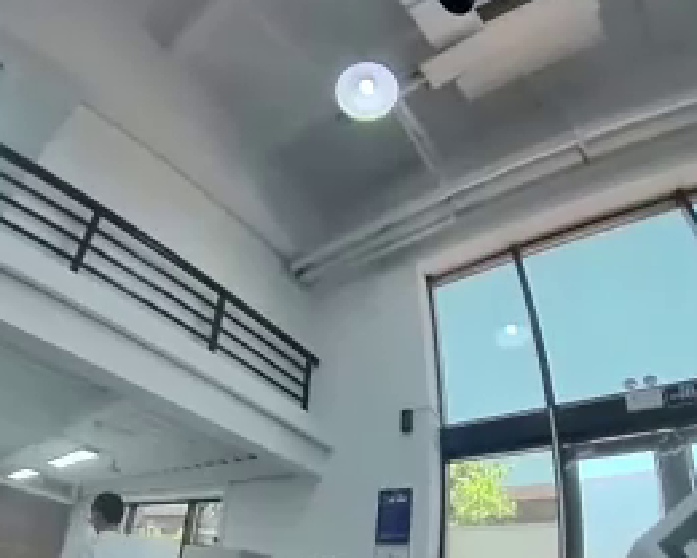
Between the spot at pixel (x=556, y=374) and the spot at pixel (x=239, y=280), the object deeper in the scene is the spot at pixel (x=239, y=280).
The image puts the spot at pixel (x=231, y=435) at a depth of nine feet.
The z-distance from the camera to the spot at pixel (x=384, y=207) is sixteen feet.
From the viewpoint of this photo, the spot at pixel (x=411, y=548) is nine feet away.
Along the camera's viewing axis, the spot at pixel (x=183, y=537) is twelve feet out.
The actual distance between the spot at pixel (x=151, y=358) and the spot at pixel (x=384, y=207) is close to eleven feet.
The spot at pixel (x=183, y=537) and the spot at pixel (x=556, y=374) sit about fourteen feet from each other.
